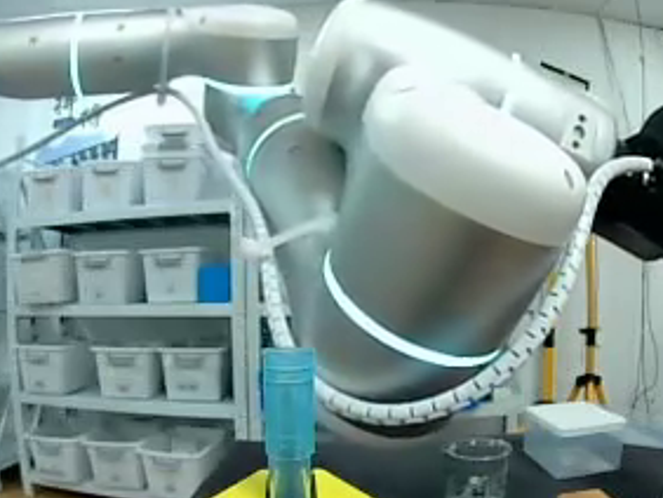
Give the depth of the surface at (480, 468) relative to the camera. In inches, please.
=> 15.7 in, roughly.
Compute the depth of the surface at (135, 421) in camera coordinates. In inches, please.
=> 87.8 in, roughly.
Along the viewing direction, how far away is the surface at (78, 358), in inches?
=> 81.9 in, roughly.
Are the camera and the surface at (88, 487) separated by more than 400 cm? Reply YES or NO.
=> NO
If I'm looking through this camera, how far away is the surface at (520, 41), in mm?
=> That's 2510 mm.
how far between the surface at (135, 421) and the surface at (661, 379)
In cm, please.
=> roughly 283.6 cm
